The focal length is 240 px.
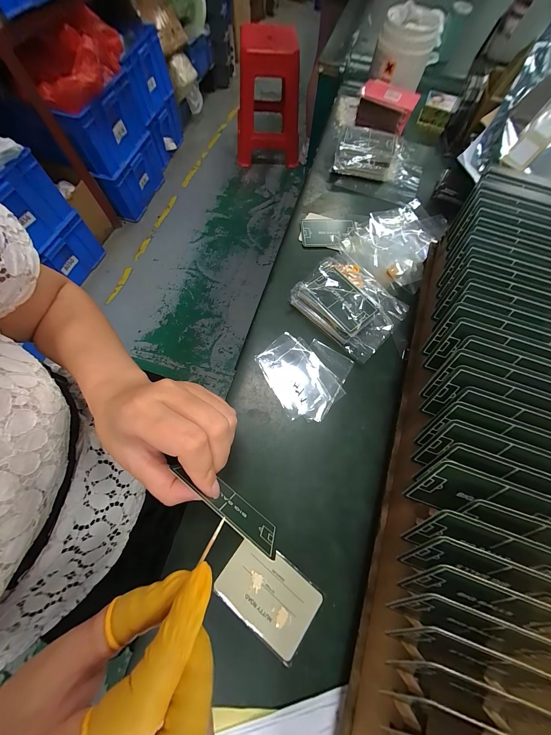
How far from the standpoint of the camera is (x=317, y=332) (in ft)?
0.982

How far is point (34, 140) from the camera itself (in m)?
1.103

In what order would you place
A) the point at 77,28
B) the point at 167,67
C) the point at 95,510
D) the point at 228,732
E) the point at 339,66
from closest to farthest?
the point at 228,732
the point at 95,510
the point at 339,66
the point at 77,28
the point at 167,67

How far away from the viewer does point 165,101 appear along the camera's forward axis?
4.682 feet

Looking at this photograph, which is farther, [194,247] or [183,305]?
[194,247]

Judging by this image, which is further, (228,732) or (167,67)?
(167,67)

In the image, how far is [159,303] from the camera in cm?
117.0

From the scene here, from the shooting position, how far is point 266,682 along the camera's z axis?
19.4 cm

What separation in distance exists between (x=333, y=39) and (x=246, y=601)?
41.77 inches

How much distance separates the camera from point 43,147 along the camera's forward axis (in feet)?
3.682

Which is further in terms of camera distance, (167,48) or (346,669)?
(167,48)

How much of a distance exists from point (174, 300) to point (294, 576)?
1.217 meters

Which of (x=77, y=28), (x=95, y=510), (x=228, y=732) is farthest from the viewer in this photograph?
(x=77, y=28)

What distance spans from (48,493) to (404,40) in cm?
78.0

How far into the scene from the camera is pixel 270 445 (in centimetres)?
25.8

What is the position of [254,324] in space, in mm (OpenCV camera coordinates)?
(-27, -55, 309)

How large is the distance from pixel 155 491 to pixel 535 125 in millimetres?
634

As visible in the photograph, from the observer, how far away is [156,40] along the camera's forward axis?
1.245 m

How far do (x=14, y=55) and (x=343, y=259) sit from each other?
1.340m

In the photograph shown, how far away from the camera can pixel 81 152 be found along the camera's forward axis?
3.436 feet

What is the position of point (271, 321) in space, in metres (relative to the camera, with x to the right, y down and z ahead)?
(-0.006, -0.060, 0.311)

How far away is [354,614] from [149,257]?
4.994 ft

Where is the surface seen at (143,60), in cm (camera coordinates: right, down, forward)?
(-65.7, -153.6, 119.3)
